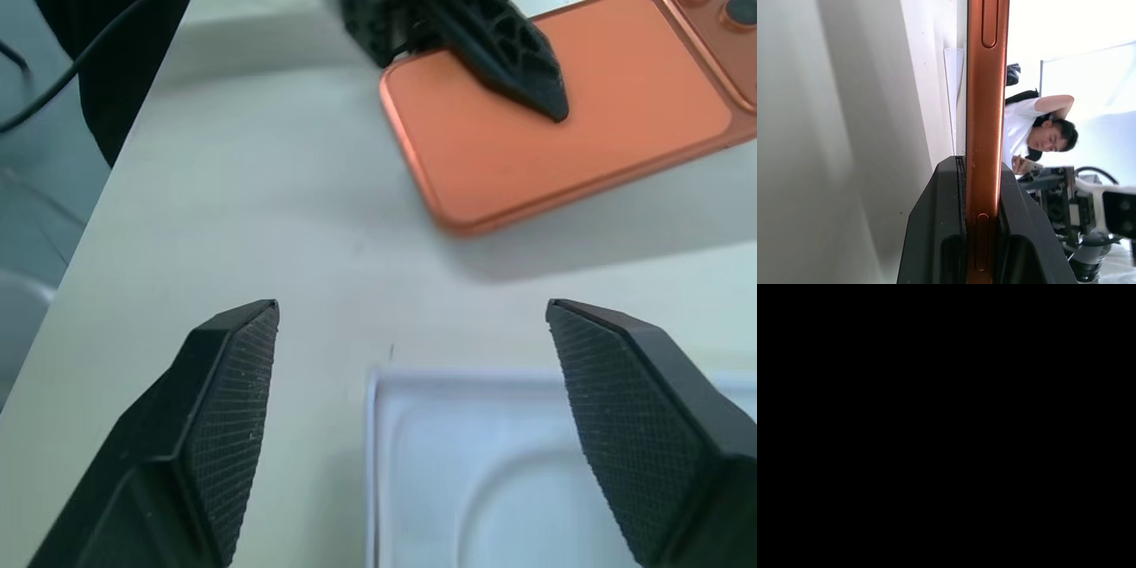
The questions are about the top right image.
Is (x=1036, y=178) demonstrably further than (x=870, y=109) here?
Yes

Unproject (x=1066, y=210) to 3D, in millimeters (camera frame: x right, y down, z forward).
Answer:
(117, 67, 226)

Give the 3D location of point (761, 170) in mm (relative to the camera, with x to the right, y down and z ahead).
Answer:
(-53, 8, 66)

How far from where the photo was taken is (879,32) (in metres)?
0.135

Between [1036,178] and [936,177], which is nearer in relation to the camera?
[936,177]

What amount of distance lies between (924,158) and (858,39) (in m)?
0.086

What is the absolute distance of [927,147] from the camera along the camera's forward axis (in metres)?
0.173

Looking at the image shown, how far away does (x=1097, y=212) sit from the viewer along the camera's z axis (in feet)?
0.735

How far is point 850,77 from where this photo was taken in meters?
0.105

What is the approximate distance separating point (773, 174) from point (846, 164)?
2.8 centimetres

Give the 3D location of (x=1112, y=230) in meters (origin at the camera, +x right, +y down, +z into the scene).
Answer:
(0.156, 0.084, 0.216)

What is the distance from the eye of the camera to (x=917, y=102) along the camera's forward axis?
16.7cm

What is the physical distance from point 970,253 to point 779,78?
0.264 feet

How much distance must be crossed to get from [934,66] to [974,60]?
0.159 metres

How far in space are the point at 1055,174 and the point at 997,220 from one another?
0.684ft

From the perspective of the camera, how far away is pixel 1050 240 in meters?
0.057

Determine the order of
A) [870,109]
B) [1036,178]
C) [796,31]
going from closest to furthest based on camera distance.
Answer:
[796,31] → [870,109] → [1036,178]

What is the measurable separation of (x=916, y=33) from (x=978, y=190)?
15.9cm

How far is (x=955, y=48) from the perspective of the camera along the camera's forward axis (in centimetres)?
26.3

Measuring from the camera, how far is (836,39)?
10.0 cm

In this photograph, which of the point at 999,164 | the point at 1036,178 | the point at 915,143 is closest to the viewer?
the point at 999,164

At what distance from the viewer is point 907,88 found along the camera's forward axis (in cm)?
15.7

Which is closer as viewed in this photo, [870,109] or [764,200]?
[764,200]
